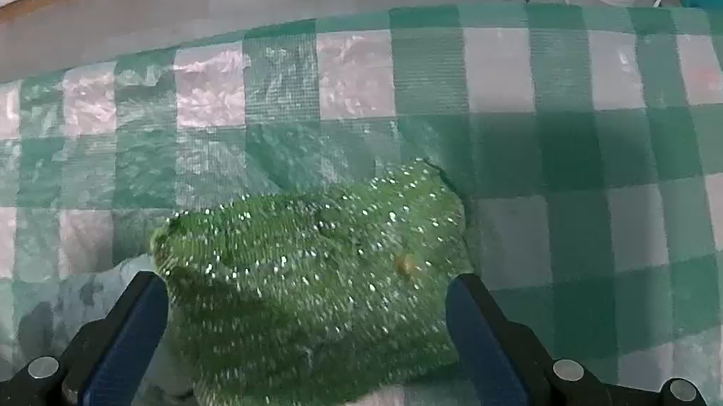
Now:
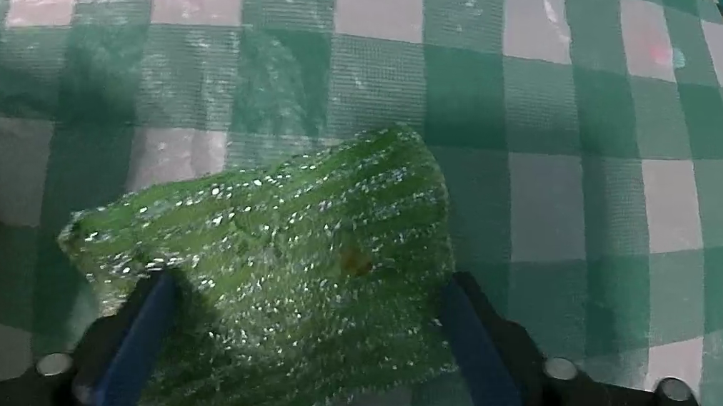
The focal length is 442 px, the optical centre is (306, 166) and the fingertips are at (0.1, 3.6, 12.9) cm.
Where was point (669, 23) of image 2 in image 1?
[717, 51]
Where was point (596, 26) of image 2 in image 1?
[660, 67]
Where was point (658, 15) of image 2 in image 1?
[707, 45]
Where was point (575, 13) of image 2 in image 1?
[643, 60]
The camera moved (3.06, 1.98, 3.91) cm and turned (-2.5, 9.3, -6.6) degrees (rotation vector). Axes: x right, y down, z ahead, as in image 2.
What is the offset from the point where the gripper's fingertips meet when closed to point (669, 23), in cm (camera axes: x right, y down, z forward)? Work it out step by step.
Same point in image 1: (717, 51)
Lens distortion: too large to triangulate
Depth by eye ≈ 13.8 cm
Right of the camera ≈ 16.1 cm
Down from the camera ≈ -6.3 cm
From the fingertips = (right, down, depth) - fingertips = (16.1, -6.3, 13.8) - (0.1, 3.6, 12.9) = (16.0, -9.9, 0.9) cm
Would the fingertips close on that exact spot? no
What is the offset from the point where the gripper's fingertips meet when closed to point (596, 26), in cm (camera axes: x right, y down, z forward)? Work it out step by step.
Same point in image 1: (660, 67)
Lens distortion: too large to triangulate
Depth by eye ≈ 13.9 cm
Right of the camera ≈ 11.3 cm
Down from the camera ≈ -5.5 cm
From the fingertips = (right, down, depth) - fingertips = (11.3, -5.5, 13.9) - (0.1, 3.6, 12.9) = (11.2, -9.1, 1.0) cm
Would the fingertips close on that exact spot? no
